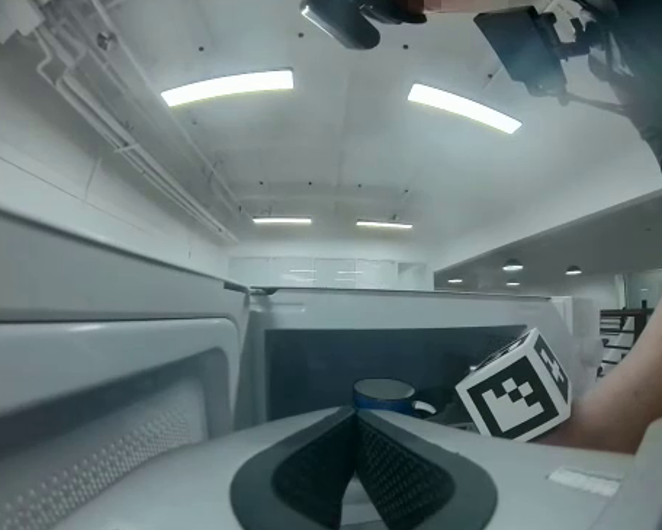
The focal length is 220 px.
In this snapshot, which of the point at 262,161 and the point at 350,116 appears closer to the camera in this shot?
the point at 350,116

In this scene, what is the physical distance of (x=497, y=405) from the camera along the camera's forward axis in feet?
0.361

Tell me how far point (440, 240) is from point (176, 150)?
21.412ft

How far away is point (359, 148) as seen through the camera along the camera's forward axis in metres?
3.872

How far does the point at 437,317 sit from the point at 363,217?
6.165 metres

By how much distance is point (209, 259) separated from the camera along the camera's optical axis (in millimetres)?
5235

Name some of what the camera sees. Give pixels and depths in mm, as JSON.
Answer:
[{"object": "marker cube", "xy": [514, 386], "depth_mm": 107}]

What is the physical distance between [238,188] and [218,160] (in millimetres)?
1063

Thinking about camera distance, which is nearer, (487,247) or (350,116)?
(350,116)

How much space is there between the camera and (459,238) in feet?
16.351

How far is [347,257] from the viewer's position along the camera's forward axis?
5976 millimetres

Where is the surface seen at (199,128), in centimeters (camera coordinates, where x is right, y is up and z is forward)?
(-220.2, 233.9, 325.5)

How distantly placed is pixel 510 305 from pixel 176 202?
452.5cm

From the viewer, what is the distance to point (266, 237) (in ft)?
19.928

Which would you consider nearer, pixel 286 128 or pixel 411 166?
pixel 286 128

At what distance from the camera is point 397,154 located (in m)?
3.899

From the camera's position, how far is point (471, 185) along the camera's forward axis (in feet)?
14.175

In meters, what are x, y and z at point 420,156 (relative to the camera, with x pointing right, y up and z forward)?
(1.622, 2.114, 3.838)
